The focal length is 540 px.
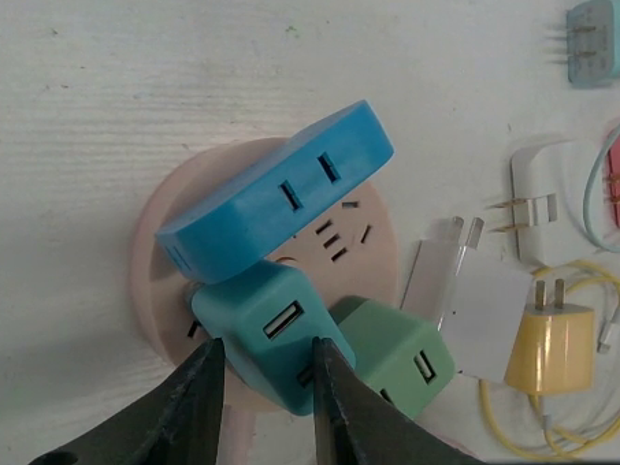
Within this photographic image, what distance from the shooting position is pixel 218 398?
0.129m

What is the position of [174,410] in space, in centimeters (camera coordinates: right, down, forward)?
(-2.4, 3.2, 9.2)

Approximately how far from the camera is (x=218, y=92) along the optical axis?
0.666 feet

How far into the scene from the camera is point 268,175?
0.124 metres

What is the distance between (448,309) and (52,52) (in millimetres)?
180

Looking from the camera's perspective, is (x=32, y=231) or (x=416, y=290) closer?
(x=32, y=231)

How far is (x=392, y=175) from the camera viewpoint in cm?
24.5

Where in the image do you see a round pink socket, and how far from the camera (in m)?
(159, 268), 0.177 m

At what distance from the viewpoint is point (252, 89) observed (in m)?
0.209

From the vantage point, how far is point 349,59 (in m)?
0.230

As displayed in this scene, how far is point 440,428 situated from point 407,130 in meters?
0.151

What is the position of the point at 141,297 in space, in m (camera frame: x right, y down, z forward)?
(-0.059, 0.023, 0.185)

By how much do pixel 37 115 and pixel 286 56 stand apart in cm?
9.6

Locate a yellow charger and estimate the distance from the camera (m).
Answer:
(549, 338), 0.266 m

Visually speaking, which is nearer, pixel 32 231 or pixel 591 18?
pixel 32 231

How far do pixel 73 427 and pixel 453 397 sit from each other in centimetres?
18.3

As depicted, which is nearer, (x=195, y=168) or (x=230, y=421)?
(x=195, y=168)

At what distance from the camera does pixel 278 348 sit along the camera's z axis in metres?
0.139

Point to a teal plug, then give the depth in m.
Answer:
(262, 324), 0.137 m

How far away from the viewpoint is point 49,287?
0.585 ft
